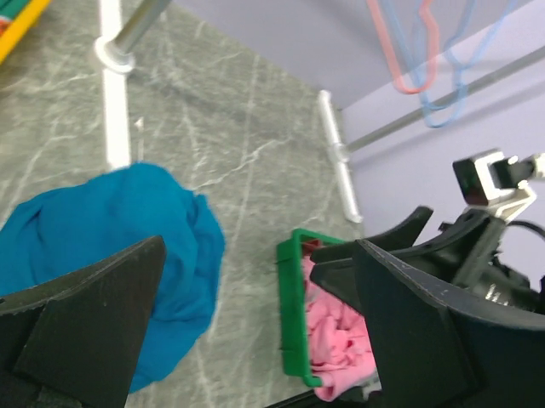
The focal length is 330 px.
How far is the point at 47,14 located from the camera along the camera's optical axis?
1.438ft

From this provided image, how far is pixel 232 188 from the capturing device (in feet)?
1.909

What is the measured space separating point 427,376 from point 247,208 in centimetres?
52.1

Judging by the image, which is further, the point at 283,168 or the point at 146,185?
the point at 283,168

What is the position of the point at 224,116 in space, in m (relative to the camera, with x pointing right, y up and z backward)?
(-0.088, 0.167, -0.624)

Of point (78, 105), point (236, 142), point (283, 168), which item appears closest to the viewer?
point (78, 105)

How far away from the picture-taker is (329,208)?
784 millimetres

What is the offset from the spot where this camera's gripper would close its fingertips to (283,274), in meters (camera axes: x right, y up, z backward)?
(0.028, -0.101, -0.430)

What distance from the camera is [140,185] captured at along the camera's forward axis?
1.257ft

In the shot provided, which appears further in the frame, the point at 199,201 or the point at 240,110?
the point at 240,110

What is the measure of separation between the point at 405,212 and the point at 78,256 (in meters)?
0.734

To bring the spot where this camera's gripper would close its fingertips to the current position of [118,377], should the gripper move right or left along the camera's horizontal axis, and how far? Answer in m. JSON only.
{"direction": "left", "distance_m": 0.043}

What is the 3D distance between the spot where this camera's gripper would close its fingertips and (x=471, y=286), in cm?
14.4

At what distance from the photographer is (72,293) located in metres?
0.083

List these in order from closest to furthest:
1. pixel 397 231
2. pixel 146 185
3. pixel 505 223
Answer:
pixel 505 223
pixel 397 231
pixel 146 185

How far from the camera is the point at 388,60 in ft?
2.775

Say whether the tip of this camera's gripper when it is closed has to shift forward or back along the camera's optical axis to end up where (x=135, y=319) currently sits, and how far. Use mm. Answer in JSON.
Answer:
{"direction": "back", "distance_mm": 30}

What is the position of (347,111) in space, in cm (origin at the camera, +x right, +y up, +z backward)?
(23.0, 28.8, -101.2)

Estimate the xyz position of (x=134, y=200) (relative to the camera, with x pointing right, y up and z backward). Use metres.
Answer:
(-0.151, 0.007, -0.369)

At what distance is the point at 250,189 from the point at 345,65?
1.518ft

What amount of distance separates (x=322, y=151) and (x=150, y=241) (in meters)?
0.746

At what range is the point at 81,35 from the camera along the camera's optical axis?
0.464 m

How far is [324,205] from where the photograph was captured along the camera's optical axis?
0.773 meters

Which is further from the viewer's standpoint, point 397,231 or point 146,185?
point 146,185

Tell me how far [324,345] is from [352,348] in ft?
0.246

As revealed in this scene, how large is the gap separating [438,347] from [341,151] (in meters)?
0.808

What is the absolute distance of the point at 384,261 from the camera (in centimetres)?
11.2
